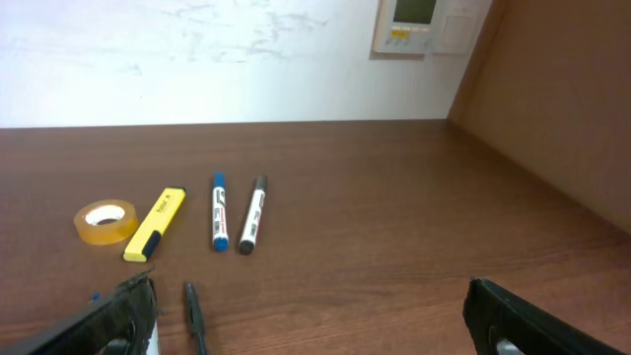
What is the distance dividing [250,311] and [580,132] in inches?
21.65

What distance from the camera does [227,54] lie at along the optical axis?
0.54 metres

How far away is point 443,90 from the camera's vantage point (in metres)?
0.70

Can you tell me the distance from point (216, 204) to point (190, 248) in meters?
0.06

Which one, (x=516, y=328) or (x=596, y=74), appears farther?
(x=596, y=74)

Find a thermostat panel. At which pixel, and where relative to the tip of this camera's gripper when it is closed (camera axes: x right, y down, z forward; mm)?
(428, 24), offset (218, -321, 504)

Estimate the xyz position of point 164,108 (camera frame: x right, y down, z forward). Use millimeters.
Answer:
(-262, -119, 562)

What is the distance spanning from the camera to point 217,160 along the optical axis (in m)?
0.49

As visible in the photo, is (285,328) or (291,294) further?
(291,294)

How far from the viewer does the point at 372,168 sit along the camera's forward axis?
1.707 ft

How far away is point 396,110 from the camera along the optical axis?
699mm

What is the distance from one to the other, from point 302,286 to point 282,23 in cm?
43.1

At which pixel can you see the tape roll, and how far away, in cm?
(105, 221), 34.6 cm

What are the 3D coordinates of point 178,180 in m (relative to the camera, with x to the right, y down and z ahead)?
(-0.182, 0.006, 0.434)

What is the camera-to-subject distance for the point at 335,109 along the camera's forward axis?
658 millimetres

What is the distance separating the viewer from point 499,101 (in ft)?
2.06

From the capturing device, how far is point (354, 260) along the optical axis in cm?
34.4

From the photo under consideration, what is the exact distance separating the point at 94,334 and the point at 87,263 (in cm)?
29.4

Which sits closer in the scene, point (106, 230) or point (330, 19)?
point (106, 230)
